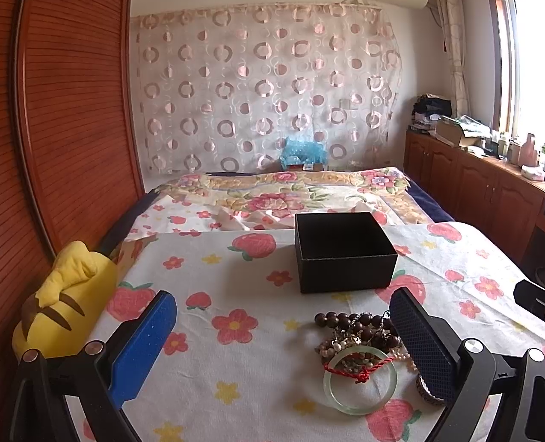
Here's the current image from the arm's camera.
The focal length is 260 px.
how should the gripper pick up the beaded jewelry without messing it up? pinch it gently and lift slowly so the strands don't snag or tangle.
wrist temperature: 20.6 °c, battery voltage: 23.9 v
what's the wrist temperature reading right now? the wrist temperature is 20.6 °c.
depth check: the bed at x=241, y=358 vs pixel x=286, y=232, which is farther Pixel x=286, y=232
Need depth of pixel x=70, y=104 from the camera. 66.2 cm
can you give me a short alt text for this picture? robot gripper facing a tabletop in a bedroom
Give me the depth of pixel x=291, y=193. 135.3 cm
Let me know whether pixel x=488, y=91 is farther from the camera than 100 cm. (Y/N) Y
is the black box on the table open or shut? open at the top
